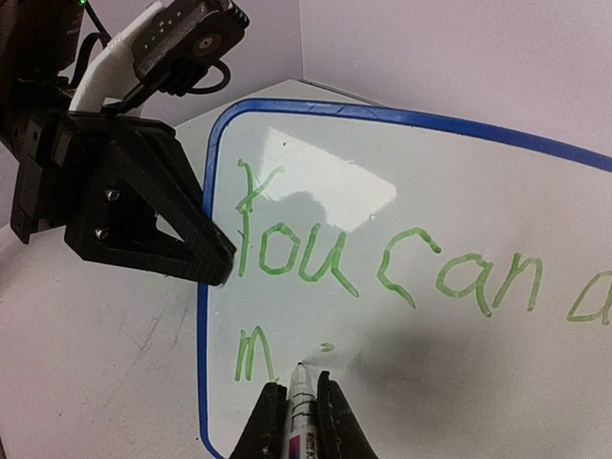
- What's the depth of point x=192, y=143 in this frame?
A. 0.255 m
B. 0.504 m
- B. 0.504 m
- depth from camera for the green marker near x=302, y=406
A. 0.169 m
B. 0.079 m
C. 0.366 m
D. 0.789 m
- B. 0.079 m
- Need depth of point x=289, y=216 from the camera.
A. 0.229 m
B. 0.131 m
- B. 0.131 m
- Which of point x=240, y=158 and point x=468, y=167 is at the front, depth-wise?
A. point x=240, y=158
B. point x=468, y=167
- B. point x=468, y=167
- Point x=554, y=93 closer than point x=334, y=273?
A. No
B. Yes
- A. No
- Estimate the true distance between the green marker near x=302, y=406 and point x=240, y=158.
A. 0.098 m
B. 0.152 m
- A. 0.098 m
